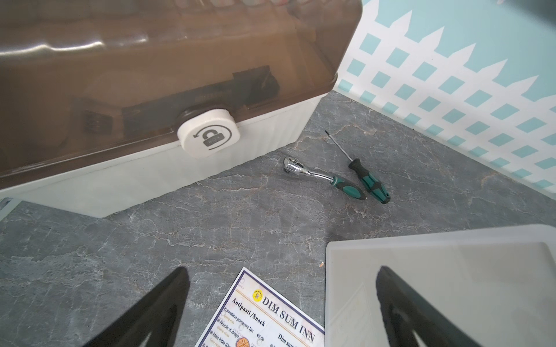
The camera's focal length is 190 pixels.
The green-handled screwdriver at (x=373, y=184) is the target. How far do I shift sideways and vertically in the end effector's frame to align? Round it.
Right 16 cm / down 9 cm
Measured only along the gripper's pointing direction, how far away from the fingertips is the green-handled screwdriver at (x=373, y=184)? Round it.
22 cm
